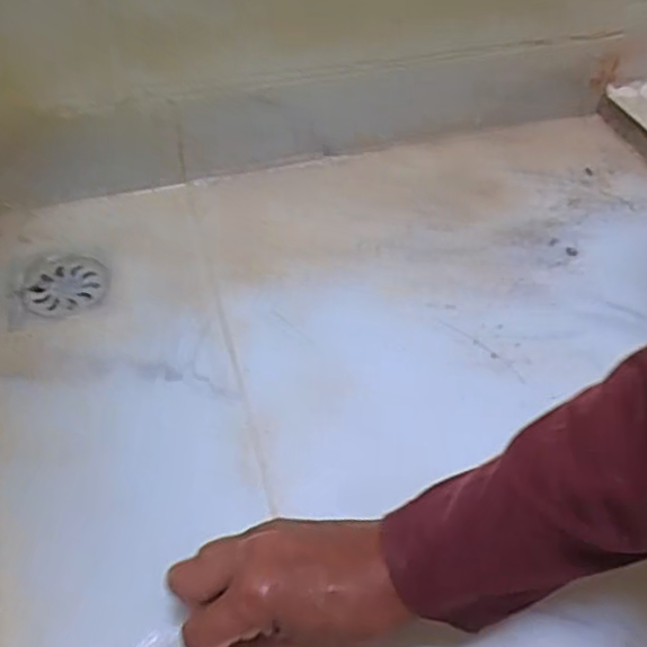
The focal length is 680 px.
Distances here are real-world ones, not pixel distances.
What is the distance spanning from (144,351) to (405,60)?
38.2cm

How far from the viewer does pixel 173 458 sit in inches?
19.51

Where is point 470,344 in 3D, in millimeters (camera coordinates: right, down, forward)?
(123, 17, 568)

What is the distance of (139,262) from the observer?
632mm

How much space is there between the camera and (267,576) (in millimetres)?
361

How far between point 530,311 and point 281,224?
247mm

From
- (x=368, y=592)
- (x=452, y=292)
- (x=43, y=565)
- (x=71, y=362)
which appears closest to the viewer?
(x=368, y=592)

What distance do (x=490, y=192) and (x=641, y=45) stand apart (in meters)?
0.240

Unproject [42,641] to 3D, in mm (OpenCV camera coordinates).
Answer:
(-170, 193, 412)

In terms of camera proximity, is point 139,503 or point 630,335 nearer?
point 139,503

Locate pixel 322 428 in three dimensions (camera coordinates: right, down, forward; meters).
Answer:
(0.000, 0.080, 0.517)

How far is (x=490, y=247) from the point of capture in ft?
2.113

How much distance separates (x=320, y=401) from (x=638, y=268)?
1.075ft

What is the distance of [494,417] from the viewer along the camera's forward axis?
20.88 inches

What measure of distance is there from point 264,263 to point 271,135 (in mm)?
164

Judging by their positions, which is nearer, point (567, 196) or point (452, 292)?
point (452, 292)

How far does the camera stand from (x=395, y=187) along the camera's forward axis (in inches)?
27.43

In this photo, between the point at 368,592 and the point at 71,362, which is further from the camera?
the point at 71,362

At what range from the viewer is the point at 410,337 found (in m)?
0.571

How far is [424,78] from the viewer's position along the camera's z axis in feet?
2.240

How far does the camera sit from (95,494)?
47.8 centimetres

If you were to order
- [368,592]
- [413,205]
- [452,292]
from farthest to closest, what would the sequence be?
1. [413,205]
2. [452,292]
3. [368,592]

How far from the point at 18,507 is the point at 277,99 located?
433 millimetres
